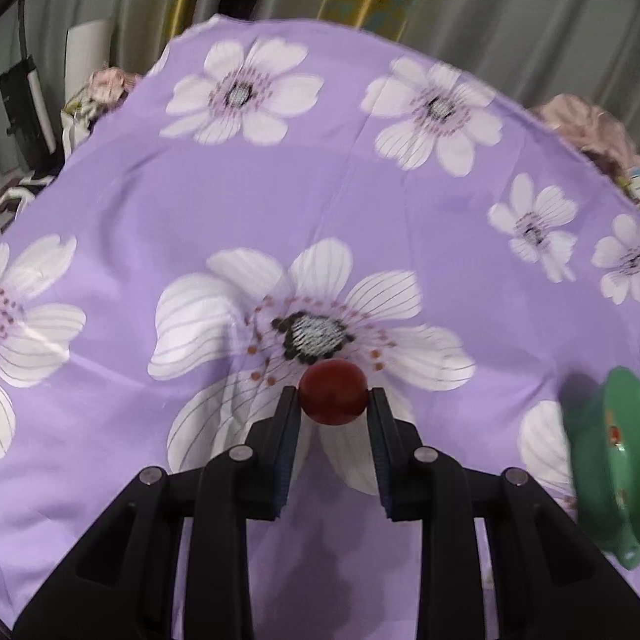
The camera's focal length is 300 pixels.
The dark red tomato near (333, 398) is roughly 3 cm across.
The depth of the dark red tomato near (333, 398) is 11 cm.
